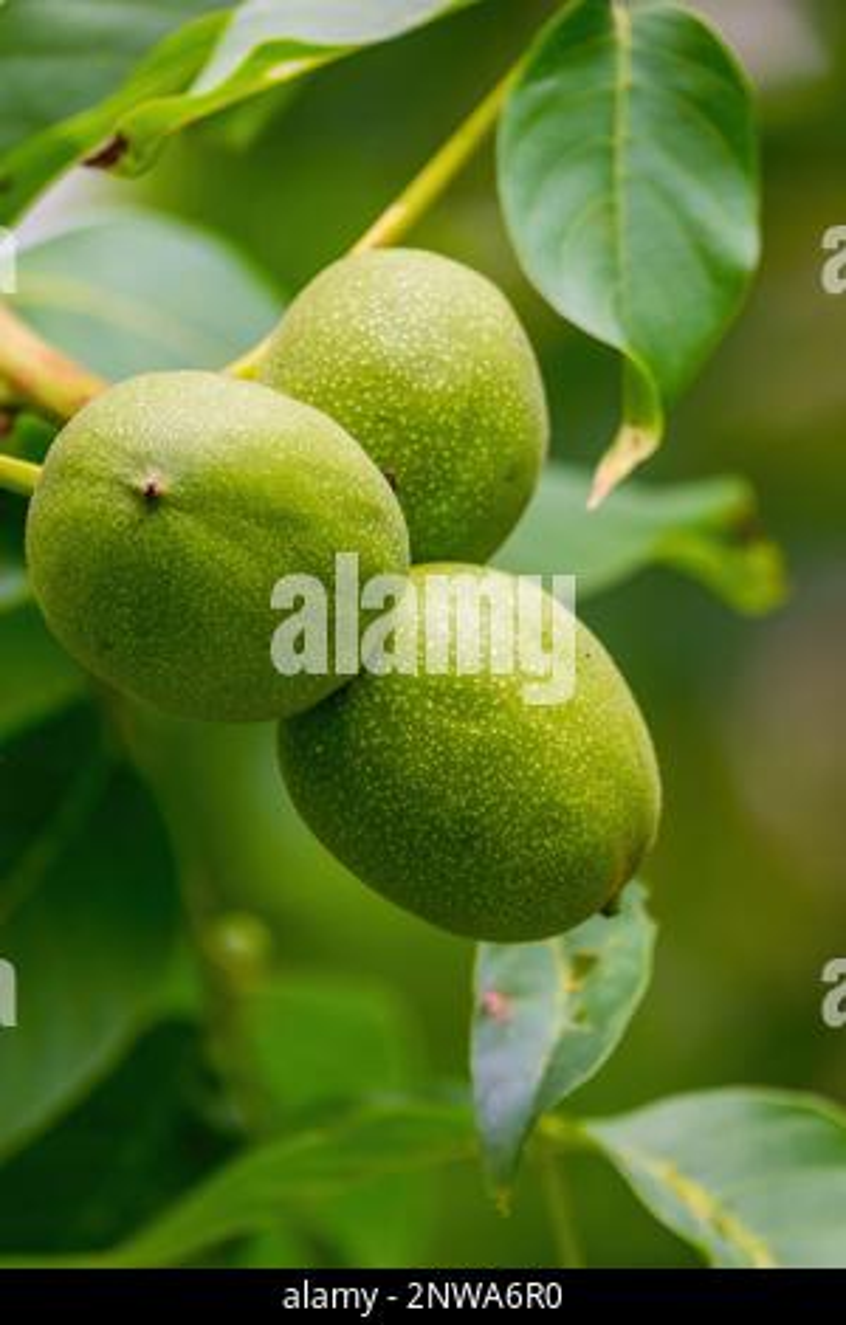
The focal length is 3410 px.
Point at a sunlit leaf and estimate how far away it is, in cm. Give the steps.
Pixel: (551, 1021)
Edge pixels: (483, 1148), (635, 883)
Apparent span = sqrt((635 - 483)**2 + (1148 - 883)**2) = 305 px
True span ~ 4.0 cm
Distance from the camera = focal length * true span / apparent span = 3410 * 4.0 / 305 = 44.7 cm
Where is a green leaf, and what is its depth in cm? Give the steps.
Pixel: (300, 1179)
Edge pixels: (94, 1261), (463, 1112)
Apparent span = sqrt((463 - 94)**2 + (1261 - 1112)**2) = 398 px
True span ~ 5.8 cm
Distance from the camera = focal length * true span / apparent span = 3410 * 5.8 / 398 = 49.7 cm
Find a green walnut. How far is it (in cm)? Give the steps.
Pixel: (201, 539)
Edge pixels: (49, 621), (362, 452)
Apparent span = sqrt((362 - 49)**2 + (621 - 452)**2) = 356 px
True span ~ 4.1 cm
Distance from the camera = focal length * true span / apparent span = 3410 * 4.1 / 356 = 39.3 cm
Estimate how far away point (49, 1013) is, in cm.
50.5
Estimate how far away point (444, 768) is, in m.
0.41
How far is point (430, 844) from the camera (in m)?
0.41
